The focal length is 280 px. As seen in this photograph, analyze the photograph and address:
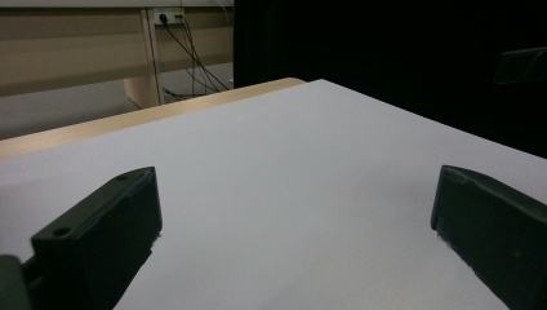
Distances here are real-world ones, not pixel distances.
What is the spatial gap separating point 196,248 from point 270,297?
7.8 centimetres

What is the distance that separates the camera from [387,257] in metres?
0.26

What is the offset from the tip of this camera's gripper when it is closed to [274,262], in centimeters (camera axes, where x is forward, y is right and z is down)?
(12.9, -0.9, 8.6)

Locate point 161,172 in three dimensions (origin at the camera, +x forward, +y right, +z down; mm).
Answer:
(335, -134, 21)

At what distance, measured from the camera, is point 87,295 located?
0.06 m

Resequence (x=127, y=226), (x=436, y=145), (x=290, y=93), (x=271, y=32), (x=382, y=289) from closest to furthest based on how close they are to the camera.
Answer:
1. (x=127, y=226)
2. (x=382, y=289)
3. (x=436, y=145)
4. (x=290, y=93)
5. (x=271, y=32)

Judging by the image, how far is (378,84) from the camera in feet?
3.89

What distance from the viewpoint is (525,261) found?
0.06m

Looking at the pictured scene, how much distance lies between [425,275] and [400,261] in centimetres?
2.1

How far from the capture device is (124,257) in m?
0.07

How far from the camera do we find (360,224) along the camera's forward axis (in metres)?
0.29

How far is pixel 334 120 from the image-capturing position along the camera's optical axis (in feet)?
1.59

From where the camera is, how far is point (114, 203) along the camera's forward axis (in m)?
0.07

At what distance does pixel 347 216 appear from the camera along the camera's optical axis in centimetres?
29.5

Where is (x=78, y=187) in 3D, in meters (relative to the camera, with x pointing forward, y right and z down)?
(0.302, -0.212, 0.036)

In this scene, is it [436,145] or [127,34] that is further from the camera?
[127,34]

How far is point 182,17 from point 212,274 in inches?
64.10

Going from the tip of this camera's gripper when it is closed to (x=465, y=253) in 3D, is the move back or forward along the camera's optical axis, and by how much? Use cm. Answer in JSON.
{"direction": "back", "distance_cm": 4.3}

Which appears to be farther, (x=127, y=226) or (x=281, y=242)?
(x=281, y=242)

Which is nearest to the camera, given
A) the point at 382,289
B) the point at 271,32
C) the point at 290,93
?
the point at 382,289

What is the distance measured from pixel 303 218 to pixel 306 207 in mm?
18

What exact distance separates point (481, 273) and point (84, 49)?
1608 mm

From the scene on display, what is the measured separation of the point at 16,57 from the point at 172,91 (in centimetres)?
107.3

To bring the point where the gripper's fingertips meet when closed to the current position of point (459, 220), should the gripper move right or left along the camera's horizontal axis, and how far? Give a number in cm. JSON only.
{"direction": "right", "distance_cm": 3.9}

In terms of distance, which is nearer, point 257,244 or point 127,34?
point 257,244

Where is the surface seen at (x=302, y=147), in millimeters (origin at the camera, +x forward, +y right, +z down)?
(403, 42, -11)

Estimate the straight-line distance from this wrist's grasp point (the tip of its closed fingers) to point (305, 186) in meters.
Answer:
0.22
